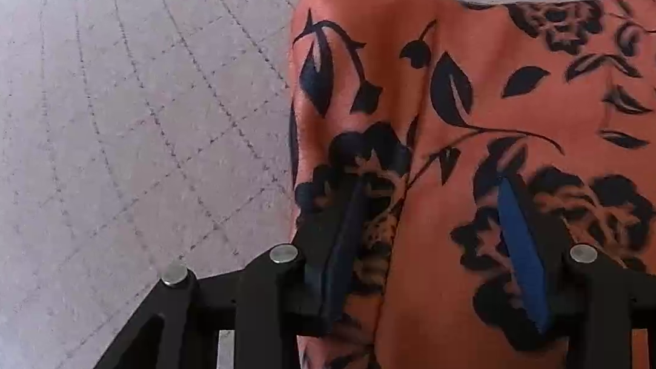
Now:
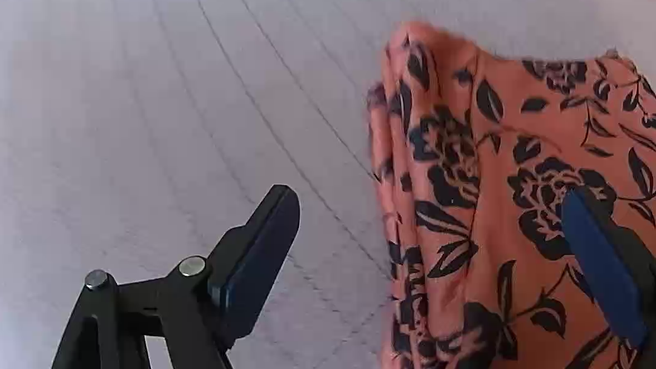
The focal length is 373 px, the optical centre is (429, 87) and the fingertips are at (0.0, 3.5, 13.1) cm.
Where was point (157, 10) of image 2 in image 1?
[78, 27]
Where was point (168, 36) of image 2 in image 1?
[84, 51]
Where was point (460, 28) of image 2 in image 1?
out of view
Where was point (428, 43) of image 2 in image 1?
[351, 14]
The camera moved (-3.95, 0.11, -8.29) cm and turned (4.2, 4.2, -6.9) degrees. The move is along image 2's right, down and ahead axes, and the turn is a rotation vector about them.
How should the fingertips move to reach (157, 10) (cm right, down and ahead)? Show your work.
In image 1: (78, 27)
Lens distortion: too large to triangulate
Depth by eye ≈ 21.7 cm
Right of the camera ≈ -20.1 cm
Down from the camera ≈ -5.7 cm
Offset = (right, down, depth) - fingertips = (-20.1, -5.7, 21.7) - (0.0, 3.5, 13.1) = (-20.1, -9.2, 8.6) cm
Would closing now pinch that exact spot? no
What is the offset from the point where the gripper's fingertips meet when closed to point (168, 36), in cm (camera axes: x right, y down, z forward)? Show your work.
In image 1: (84, 51)
Lens distortion: too large to triangulate
Depth by eye ≈ 20.8 cm
Right of the camera ≈ -17.9 cm
Down from the camera ≈ -3.5 cm
Offset = (right, down, depth) - fingertips = (-17.9, -3.5, 20.8) - (0.0, 3.5, 13.1) = (-17.9, -7.0, 7.7) cm
Would closing now pinch that exact spot? no
